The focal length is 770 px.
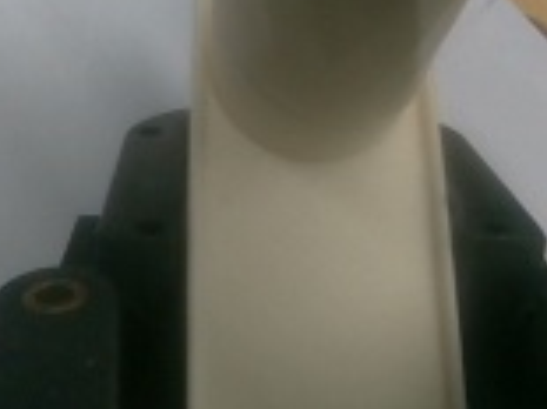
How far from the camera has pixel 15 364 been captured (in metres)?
0.063

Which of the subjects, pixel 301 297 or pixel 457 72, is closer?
pixel 301 297

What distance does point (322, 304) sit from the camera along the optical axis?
79 mm

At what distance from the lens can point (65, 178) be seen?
0.601 feet

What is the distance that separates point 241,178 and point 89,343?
0.027 metres

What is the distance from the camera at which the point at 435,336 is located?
3.06 inches

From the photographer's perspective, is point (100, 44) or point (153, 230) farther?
point (100, 44)

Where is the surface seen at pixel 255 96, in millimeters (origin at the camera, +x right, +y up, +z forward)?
(-2, 12, 86)

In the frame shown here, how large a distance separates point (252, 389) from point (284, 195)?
0.022 m

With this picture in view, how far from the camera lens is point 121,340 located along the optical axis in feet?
0.227

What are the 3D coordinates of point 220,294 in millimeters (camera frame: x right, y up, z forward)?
(-6, -9, 79)

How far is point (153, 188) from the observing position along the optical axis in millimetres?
89

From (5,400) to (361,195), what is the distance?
0.142ft

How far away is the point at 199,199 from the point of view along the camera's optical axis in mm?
84

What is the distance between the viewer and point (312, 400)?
0.244ft

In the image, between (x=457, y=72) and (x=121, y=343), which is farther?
(x=457, y=72)

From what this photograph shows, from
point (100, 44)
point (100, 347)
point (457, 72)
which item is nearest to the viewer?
point (100, 347)

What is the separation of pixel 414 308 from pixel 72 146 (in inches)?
5.04

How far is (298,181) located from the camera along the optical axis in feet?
0.282

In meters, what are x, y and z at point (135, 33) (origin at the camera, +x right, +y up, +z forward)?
(-0.038, 0.048, 0.208)

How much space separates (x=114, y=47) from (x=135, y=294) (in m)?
0.137

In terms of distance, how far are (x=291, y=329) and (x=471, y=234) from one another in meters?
0.023

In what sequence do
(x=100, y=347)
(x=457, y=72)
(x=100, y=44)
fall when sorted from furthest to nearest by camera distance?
(x=457, y=72) → (x=100, y=44) → (x=100, y=347)
